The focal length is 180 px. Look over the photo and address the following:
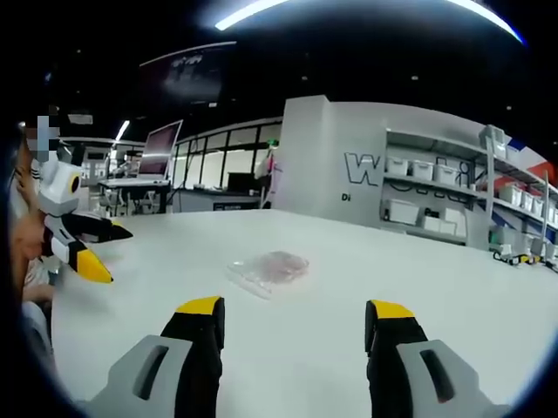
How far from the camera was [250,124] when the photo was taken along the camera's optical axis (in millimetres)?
4015

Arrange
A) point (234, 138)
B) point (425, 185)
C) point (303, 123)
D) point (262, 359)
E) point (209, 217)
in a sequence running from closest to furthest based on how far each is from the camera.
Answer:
1. point (262, 359)
2. point (209, 217)
3. point (425, 185)
4. point (303, 123)
5. point (234, 138)

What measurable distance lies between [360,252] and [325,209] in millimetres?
2451

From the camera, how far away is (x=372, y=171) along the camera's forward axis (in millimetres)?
2539

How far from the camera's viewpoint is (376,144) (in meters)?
2.47

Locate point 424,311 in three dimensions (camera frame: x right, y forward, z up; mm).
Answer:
(197, 194, -139)

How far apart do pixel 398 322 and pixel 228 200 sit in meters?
2.58

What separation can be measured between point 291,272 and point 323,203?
2.69m

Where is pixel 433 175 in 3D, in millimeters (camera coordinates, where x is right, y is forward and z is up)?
(1803, 1783, 531)

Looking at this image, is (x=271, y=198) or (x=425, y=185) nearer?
(x=425, y=185)

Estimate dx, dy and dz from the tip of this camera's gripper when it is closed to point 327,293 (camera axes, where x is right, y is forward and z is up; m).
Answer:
(0.043, 0.128, -0.057)

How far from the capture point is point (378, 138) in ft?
8.00

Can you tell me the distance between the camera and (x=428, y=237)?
70.77 inches

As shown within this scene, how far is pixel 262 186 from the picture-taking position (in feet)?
9.54

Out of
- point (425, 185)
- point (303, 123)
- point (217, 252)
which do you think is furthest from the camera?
point (303, 123)

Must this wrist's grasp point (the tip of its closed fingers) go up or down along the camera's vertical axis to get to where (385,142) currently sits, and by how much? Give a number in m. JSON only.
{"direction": "up", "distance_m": 0.943}

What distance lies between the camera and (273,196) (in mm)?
3071

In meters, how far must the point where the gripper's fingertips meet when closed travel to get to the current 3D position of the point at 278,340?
0.07

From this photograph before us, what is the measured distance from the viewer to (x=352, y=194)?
270.8 cm

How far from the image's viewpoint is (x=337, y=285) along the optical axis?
0.28 metres

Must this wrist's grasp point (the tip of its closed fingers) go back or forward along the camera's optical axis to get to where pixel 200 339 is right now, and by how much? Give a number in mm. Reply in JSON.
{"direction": "back", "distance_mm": 68}

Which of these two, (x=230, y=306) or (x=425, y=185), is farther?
(x=425, y=185)

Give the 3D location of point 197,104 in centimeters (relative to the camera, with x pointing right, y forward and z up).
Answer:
(-36.0, 54.4, 43.6)

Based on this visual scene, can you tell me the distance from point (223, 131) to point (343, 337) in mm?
5304

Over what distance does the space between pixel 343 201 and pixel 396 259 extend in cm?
241.4

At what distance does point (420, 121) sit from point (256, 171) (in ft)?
9.25

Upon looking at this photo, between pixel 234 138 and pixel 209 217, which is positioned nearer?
pixel 209 217
